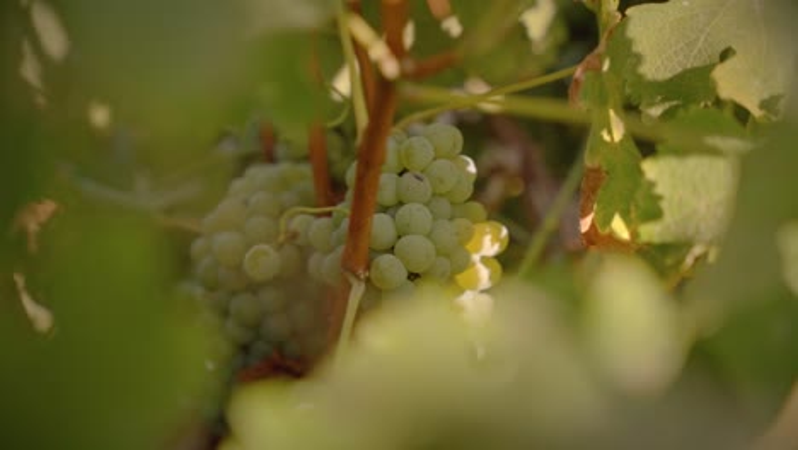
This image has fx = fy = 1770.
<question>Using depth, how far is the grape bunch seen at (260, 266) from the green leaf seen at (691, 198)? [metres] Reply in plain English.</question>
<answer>It's about 0.251 m.</answer>
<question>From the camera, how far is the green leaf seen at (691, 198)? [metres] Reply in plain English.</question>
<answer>It's roughly 0.680 m from the lens.</answer>
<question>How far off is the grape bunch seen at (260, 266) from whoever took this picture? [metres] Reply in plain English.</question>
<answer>About 0.854 m from the camera.</answer>
